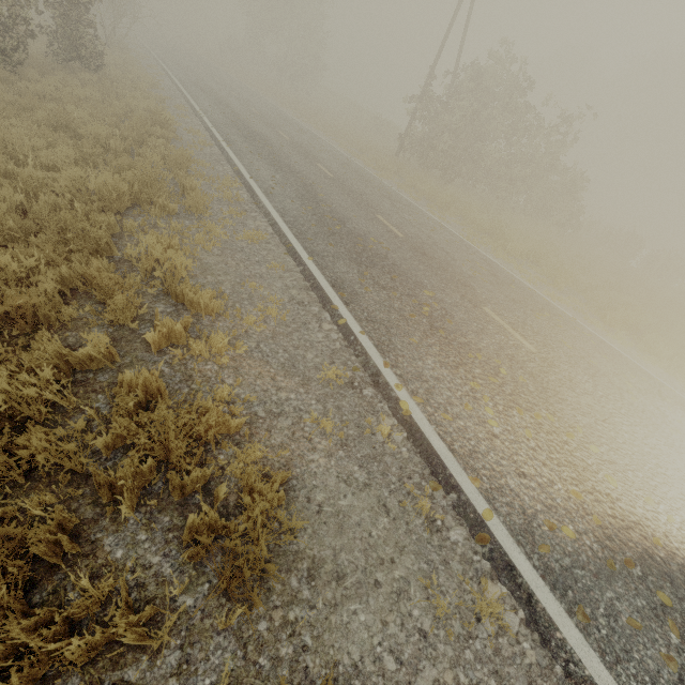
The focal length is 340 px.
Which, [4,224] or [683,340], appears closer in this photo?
[4,224]

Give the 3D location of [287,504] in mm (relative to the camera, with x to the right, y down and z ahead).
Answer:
(-530, 1558, 3291)

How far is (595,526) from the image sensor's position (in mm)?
3943

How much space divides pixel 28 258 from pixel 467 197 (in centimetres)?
1942

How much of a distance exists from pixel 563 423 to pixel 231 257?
637 centimetres

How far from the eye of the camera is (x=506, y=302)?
848 centimetres

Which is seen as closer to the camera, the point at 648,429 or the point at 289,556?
the point at 289,556

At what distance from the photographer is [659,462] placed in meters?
5.19

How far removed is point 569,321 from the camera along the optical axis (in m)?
9.04

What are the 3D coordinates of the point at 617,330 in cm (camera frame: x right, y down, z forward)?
(823, -37, 1027)

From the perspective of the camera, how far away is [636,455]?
203 inches

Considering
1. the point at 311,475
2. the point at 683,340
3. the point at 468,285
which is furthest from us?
the point at 683,340

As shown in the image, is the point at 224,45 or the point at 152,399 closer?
the point at 152,399

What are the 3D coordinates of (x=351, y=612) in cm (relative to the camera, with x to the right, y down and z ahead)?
(7, 219, 278)

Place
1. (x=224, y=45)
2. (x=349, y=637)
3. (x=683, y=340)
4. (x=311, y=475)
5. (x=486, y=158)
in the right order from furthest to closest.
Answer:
(x=224, y=45) > (x=486, y=158) > (x=683, y=340) > (x=311, y=475) > (x=349, y=637)

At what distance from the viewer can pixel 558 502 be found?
13.3 ft

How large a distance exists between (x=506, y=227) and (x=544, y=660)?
17.3 metres

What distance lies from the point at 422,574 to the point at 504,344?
15.6 ft

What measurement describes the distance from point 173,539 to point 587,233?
26.3m

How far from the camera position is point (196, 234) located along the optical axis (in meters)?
6.51

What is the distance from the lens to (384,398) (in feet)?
15.7
